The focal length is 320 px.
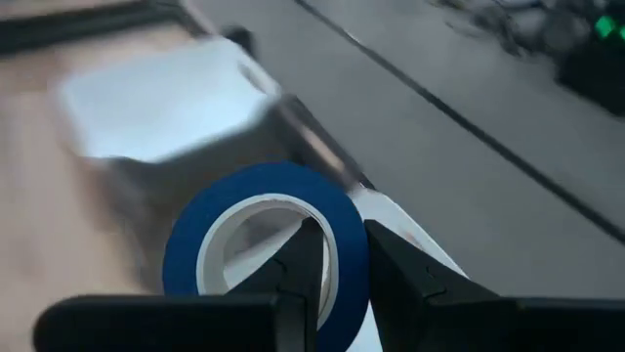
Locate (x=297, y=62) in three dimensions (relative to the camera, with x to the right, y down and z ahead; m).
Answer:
(-0.100, -0.728, 2.015)

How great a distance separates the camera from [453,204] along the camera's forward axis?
1.40 metres

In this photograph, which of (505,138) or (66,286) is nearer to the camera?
(66,286)

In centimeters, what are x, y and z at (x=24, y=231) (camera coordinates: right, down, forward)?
(-28.0, 5.3, 30.6)

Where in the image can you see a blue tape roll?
(265, 245)

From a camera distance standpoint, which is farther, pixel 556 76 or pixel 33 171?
pixel 556 76

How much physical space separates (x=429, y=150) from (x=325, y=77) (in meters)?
0.77

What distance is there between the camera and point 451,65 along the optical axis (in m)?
2.12

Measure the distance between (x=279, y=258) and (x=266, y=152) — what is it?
12.33 inches

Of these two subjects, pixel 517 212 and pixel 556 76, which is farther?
pixel 556 76

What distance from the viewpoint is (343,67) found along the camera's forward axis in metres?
2.01

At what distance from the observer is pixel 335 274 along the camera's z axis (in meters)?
0.09

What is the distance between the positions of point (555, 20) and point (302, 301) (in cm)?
265.7

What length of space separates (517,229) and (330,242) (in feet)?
5.00

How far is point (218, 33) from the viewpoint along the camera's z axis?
1.690 feet

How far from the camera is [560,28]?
1.98 m

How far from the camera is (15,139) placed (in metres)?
0.38

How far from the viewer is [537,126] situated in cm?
177.0
